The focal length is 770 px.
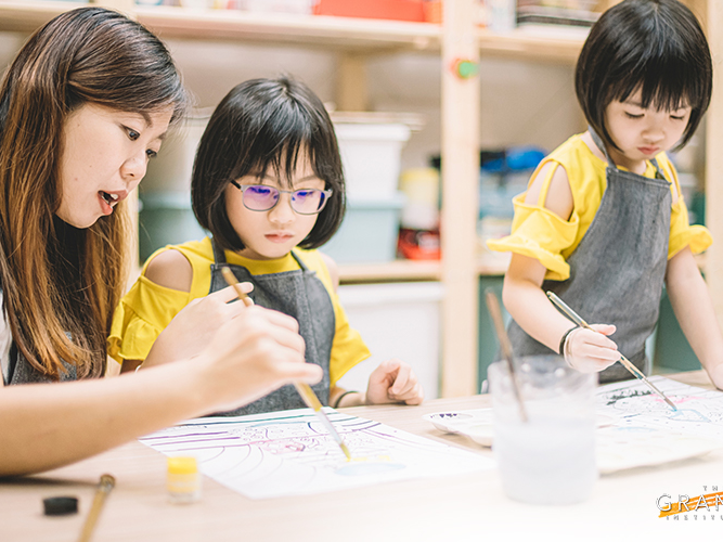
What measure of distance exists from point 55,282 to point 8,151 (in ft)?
0.62

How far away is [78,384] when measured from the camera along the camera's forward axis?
0.63 meters

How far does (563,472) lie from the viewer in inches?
22.8

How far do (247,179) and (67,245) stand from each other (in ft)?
0.86

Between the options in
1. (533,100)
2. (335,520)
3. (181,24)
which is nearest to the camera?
(335,520)

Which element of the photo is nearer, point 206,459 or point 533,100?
point 206,459

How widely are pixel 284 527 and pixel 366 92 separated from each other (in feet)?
6.28

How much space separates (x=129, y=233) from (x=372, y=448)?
565 mm

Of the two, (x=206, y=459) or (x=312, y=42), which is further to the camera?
(x=312, y=42)

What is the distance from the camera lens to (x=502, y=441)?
598 millimetres

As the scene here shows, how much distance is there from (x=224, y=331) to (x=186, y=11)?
129cm

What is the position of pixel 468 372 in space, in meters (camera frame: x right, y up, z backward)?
(0.28, -0.27, -2.02)

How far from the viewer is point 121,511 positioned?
0.58m

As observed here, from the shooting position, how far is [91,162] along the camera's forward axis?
86cm

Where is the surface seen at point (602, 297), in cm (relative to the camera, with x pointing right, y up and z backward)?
(39, -4, -125)

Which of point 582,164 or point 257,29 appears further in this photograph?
point 257,29

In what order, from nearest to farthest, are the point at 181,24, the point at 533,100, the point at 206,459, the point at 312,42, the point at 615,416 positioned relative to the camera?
the point at 206,459, the point at 615,416, the point at 181,24, the point at 312,42, the point at 533,100

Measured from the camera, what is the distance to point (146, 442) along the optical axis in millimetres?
795

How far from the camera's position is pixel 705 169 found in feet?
7.94

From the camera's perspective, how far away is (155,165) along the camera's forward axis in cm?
177

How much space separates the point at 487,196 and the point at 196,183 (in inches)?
44.5

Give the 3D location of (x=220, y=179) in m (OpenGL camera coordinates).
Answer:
(-0.21, 0.13, -1.12)

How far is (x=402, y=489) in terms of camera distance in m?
0.63
